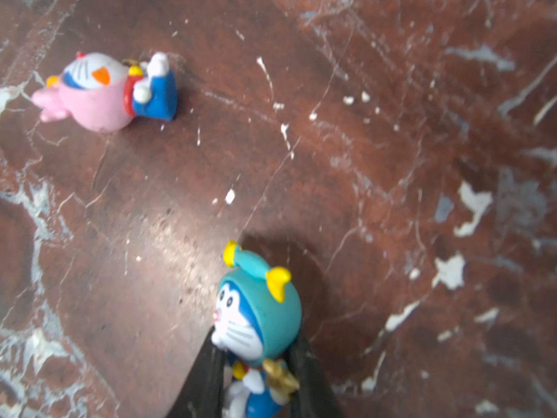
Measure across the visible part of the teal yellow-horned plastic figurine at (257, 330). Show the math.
Physical size: about 2.6 cm
Opposite edges: (214, 329), (298, 331)
Apparent size = sqrt((298 - 214)^2 + (331 - 329)^2) = 84 px
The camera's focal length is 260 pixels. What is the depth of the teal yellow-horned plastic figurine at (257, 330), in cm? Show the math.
Depth = focal length * physical size / apparent size = 260 * 2.6 / 84 = 8.0 cm
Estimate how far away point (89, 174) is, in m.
0.124
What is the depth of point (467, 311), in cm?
8.7
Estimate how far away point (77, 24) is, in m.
0.133
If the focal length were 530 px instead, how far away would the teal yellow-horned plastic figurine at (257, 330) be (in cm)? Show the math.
Depth = focal length * physical size / apparent size = 530 * 2.6 / 84 = 16.4 cm
